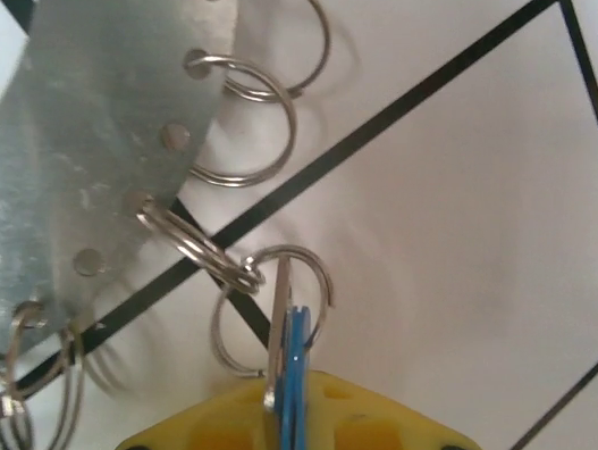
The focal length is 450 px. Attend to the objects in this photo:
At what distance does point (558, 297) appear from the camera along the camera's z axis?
121mm

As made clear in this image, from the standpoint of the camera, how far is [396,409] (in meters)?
0.07

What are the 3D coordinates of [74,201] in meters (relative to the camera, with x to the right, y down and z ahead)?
(-0.036, -0.004, 0.070)

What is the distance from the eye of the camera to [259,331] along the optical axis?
0.09 m

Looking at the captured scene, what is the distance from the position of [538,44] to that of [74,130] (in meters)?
0.10

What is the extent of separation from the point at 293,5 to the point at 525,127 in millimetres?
62

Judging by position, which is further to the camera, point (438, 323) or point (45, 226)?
point (438, 323)

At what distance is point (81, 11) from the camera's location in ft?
0.21

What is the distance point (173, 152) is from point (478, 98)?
0.222 feet

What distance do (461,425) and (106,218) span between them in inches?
3.93

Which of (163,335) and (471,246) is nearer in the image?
(163,335)

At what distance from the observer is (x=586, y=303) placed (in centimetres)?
12.6

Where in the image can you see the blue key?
[297,347]

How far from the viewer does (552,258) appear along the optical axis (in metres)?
0.12

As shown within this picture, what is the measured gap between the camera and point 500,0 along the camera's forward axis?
3.86 inches

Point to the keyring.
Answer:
(160,219)

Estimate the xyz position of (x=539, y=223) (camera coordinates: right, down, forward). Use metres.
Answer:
(0.060, 0.000, 0.114)

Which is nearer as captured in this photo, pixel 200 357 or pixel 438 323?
pixel 200 357

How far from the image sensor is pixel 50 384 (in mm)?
76
